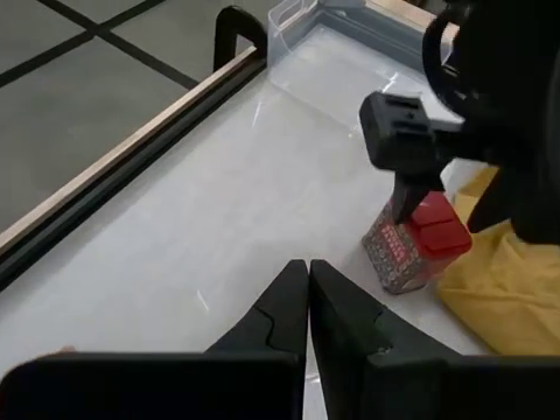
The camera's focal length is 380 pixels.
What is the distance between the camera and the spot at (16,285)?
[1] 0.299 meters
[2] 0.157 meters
[1]
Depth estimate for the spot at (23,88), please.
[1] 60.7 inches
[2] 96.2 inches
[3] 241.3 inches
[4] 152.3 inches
[1]
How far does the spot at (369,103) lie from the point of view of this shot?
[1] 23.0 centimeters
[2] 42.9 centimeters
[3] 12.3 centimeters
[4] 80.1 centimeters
[1]
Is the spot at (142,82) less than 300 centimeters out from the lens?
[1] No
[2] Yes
[2]
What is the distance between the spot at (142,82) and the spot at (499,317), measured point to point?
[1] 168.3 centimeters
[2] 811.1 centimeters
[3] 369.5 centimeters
[1]
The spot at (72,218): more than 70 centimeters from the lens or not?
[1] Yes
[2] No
[2]
